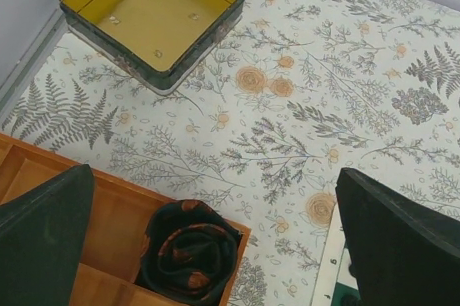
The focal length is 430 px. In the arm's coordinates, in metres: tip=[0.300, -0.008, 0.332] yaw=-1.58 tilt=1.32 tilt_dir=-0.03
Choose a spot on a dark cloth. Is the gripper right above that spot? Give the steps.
Dark cloth: pixel (190, 248)
Going straight down, the gripper lands at: (192, 272)
Gap right in the picture ≈ -0.003 m
Gap up in the picture ≈ 0.021 m
Picture right, in the arm's axes = (cos(yaw), sin(yaw)) = (cos(-1.58), sin(-1.58)) = (-0.009, -1.000)
Picture up, in the arm's axes = (-sin(yaw), cos(yaw)) = (1.000, -0.009)
Move = gap right × picture right + gap up × picture up = -0.003 × (-0.009, -1.000) + 0.021 × (1.000, -0.009) = (0.021, 0.003) m
Goal = tip + move = (0.300, -0.008) + (0.021, 0.003) = (0.321, -0.005) m
Distance to move = √(0.021² + 0.003²) = 0.021 m
Lined up (within 0.02 m)? 0.021 ≥ 0.02, so no
